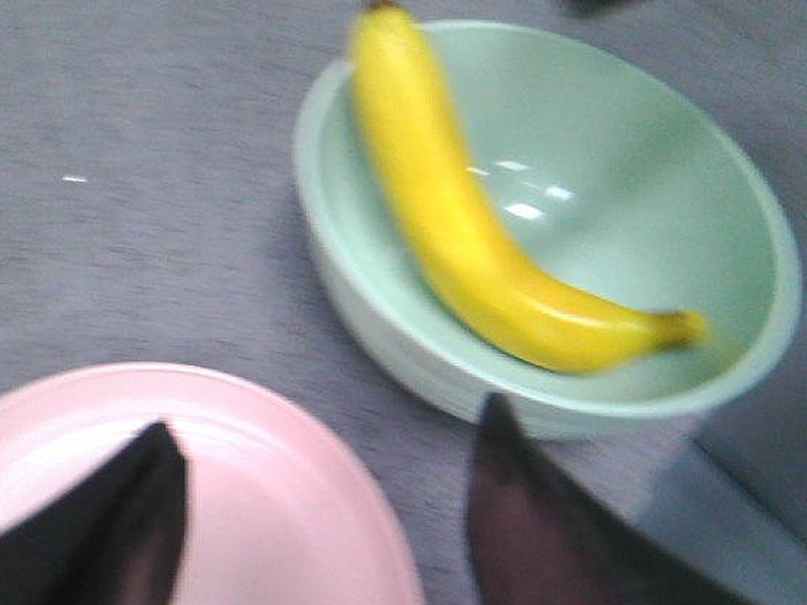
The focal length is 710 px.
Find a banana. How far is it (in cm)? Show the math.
Pixel: (459, 218)
Opposite edges: (350, 80), (623, 363)
Size in the image = √((623 - 350)² + (363 - 80)²) = 393 px
Actual size ≈ 16.5 cm
Distance = focal length · actual size / size in the image = 710 · 16.5 / 393 = 29.8 cm
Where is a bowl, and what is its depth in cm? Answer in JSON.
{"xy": [632, 218], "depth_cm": 34.7}
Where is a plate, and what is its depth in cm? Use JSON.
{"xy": [298, 552], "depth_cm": 27.7}
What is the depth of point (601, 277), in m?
0.350
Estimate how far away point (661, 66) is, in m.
0.488
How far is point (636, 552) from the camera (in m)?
0.080
